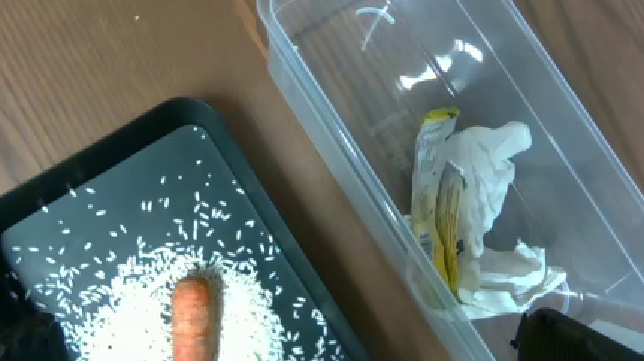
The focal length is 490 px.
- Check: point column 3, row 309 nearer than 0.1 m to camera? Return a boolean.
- false
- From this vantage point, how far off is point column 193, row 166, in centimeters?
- The camera is 34.0 cm from point column 193, row 166.
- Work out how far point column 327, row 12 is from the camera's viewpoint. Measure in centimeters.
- Depth: 35.8 cm.
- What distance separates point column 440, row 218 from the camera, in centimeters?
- Roughly 30.0 cm from the viewpoint.
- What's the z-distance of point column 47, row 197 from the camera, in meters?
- The depth is 0.310 m.
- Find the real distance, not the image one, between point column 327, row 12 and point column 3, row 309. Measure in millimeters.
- Roughly 304 mm.
